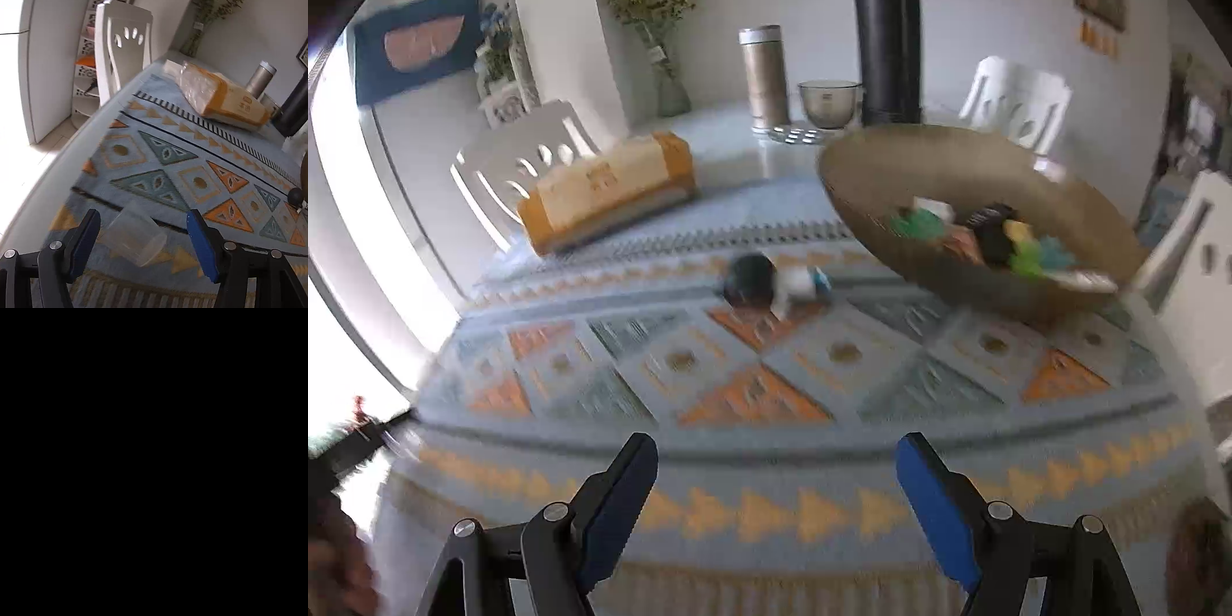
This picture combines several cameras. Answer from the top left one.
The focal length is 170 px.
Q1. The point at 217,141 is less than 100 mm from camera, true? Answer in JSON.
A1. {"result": false}

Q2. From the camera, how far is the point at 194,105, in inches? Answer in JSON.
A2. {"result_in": 11.8}

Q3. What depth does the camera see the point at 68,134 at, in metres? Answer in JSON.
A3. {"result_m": 1.056}

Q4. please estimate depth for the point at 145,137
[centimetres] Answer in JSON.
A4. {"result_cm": 20.8}

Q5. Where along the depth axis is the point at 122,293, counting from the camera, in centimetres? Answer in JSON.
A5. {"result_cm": 8.9}

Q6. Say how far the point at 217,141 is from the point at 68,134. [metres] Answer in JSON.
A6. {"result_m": 1.054}

